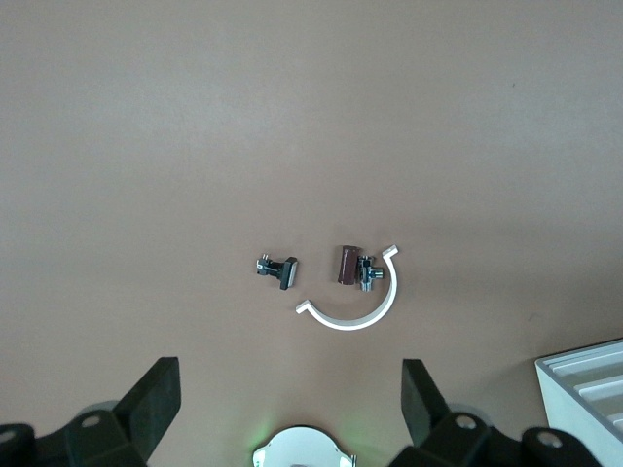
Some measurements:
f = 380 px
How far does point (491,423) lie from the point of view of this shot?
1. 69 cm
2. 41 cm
1. 69 cm

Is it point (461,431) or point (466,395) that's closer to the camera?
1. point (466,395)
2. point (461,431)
2. point (461,431)

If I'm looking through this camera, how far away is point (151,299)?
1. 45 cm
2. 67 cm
2. 67 cm

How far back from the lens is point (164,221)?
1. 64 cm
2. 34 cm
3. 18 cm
1. 64 cm

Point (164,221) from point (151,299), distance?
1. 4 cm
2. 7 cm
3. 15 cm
3. 15 cm

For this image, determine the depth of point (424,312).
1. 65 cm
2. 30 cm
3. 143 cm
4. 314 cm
1. 65 cm

